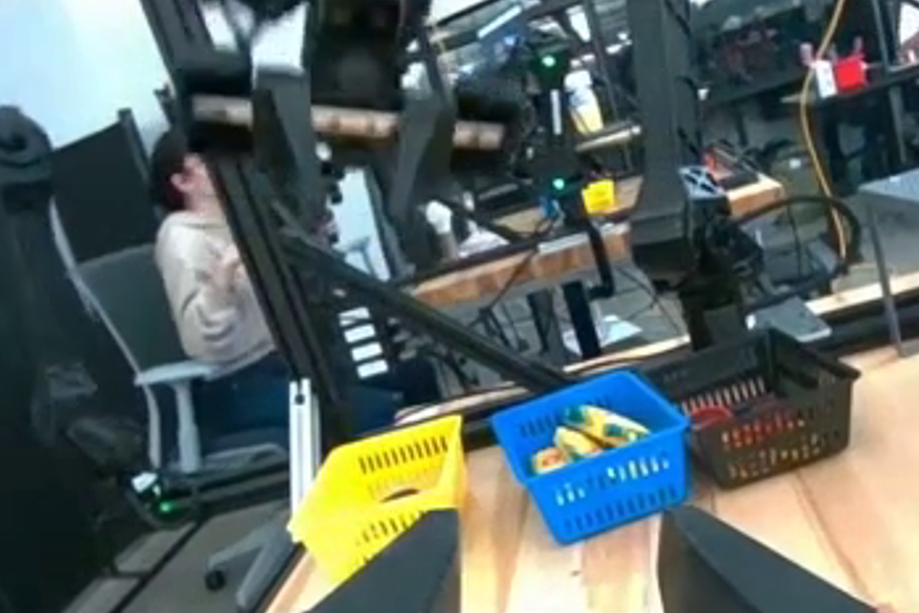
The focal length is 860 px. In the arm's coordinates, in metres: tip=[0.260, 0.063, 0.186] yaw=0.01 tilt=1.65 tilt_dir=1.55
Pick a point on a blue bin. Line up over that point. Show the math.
Blue bin: pixel (614, 490)
Going straight down, the gripper lands: below the image
Error right in the image ≈ 0.009 m
Error up in the image ≈ 0.409 m
Image right, in the arm's axes = (cos(yaw), sin(yaw)) = (cos(0.01), sin(0.01)) = (1.000, 0.010)
Image up, in the arm's axes = (-sin(yaw), cos(yaw)) = (-0.010, 1.000)
Move = error right · image right + error up · image up = 0.009 · (1.000, 0.010) + 0.409 · (-0.010, 1.000) = (0.005, 0.409) m
Goal = tip + move = (0.260, 0.063) + (0.005, 0.409) = (0.265, 0.472) m
Distance to move = √(0.005² + 0.409²) = 0.409 m
Already lined up (within 0.02 m)? 0.409 ≥ 0.02, so no
